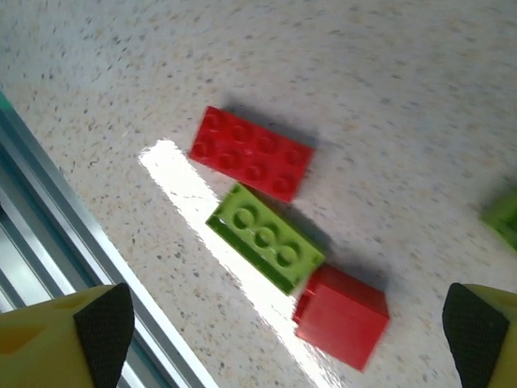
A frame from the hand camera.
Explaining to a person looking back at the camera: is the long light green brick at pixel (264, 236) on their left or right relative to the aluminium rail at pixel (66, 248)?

Left.

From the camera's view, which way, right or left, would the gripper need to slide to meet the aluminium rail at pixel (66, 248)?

Left.

